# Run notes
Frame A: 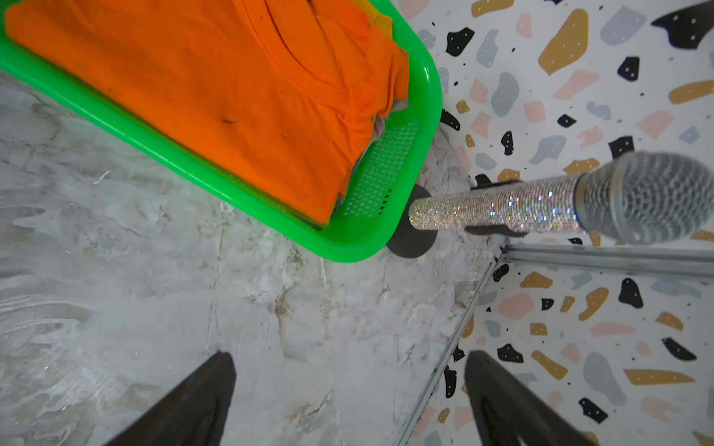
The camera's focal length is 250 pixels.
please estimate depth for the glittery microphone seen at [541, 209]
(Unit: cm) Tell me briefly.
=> Its depth is about 18.2 cm.
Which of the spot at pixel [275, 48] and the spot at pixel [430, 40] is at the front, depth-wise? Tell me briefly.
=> The spot at pixel [275, 48] is closest.
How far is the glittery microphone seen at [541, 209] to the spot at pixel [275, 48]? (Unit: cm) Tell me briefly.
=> Around 25.9 cm.
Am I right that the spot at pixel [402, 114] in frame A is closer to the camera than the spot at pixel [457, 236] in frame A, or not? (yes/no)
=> Yes
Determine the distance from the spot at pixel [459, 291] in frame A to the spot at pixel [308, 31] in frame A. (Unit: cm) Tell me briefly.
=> Straight line: 43.3 cm.
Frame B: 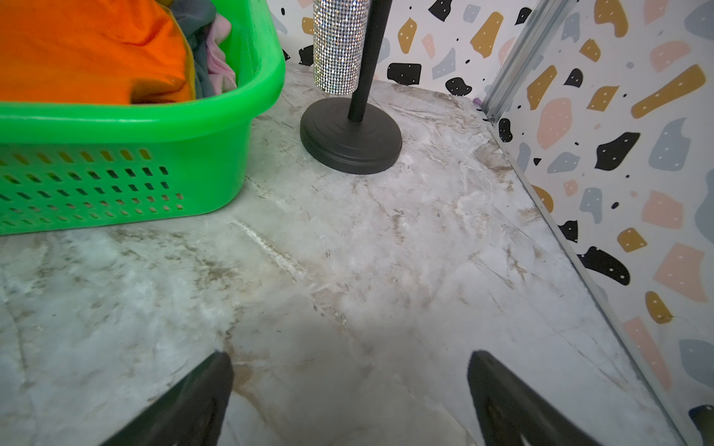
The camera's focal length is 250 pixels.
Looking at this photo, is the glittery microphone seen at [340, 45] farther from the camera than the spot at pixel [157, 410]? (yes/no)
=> Yes
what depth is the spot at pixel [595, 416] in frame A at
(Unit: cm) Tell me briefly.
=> I'd say 33.0 cm.
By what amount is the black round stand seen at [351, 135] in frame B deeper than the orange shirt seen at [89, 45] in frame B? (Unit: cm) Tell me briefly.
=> 8.6 cm.
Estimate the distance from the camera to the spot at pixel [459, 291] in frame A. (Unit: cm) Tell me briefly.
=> Estimated at 45.8 cm.
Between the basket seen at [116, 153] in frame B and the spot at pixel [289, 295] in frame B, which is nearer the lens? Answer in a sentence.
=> That would be the basket seen at [116, 153] in frame B.
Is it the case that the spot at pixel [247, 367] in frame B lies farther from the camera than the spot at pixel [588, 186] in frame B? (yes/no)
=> No
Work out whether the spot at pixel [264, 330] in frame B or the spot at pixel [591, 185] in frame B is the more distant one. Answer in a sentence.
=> The spot at pixel [591, 185] in frame B sits farther back.
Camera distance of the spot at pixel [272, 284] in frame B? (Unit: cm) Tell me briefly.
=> About 16.6 cm from the camera.
